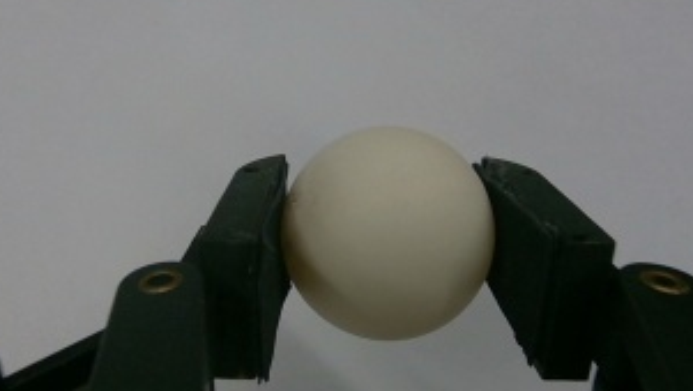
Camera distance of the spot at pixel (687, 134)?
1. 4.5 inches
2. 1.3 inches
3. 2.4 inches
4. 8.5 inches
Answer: 4
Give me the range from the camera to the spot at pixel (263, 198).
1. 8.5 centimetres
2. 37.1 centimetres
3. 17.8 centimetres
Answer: 1
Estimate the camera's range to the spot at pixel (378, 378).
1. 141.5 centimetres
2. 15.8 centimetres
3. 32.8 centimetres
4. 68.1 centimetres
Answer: 2
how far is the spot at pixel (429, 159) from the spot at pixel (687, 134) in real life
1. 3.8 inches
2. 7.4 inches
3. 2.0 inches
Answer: 2
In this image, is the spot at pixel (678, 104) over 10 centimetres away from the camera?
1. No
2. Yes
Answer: 2
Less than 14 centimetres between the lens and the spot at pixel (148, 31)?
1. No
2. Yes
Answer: 1
